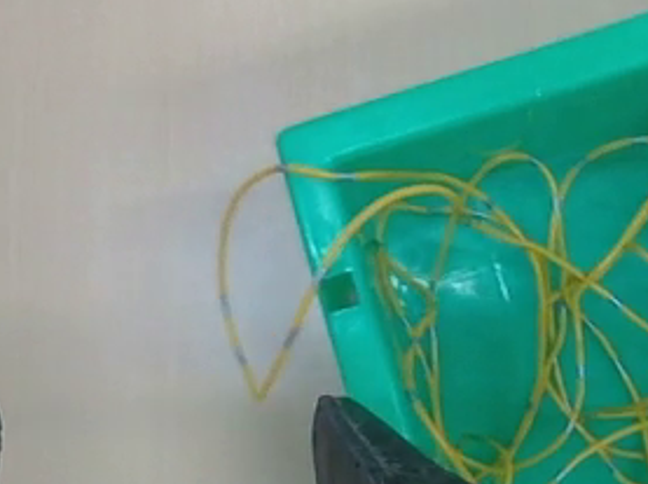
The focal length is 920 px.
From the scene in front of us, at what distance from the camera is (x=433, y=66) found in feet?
0.880

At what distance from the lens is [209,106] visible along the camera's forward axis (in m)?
0.276

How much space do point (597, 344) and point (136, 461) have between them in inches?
5.25

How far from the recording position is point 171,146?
10.85 inches

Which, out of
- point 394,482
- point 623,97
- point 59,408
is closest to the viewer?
point 394,482

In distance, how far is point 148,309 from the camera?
27.1cm

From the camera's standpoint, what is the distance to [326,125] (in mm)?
192

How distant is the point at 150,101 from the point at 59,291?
0.211 feet

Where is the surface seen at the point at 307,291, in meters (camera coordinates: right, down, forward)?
(-0.005, 0.014, 0.264)

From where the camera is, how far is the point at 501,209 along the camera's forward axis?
0.256 meters

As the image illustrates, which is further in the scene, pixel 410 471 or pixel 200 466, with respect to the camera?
pixel 200 466

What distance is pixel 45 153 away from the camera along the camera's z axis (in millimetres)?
281

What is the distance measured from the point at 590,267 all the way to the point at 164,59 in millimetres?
136

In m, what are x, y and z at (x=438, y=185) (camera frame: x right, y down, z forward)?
(0.027, -0.013, 0.227)

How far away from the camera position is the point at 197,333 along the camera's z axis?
0.880ft

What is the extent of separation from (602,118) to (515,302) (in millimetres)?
60

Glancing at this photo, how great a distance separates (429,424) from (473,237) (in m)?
0.053

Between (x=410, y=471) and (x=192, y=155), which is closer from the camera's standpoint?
(x=410, y=471)

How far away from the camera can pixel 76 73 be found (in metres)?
0.282

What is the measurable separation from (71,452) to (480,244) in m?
0.135

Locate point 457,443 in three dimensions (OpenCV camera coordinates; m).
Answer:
(0.035, 0.055, 0.252)

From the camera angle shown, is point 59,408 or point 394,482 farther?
point 59,408

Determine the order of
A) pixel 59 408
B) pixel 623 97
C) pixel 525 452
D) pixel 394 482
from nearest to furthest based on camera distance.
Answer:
pixel 394 482, pixel 623 97, pixel 525 452, pixel 59 408
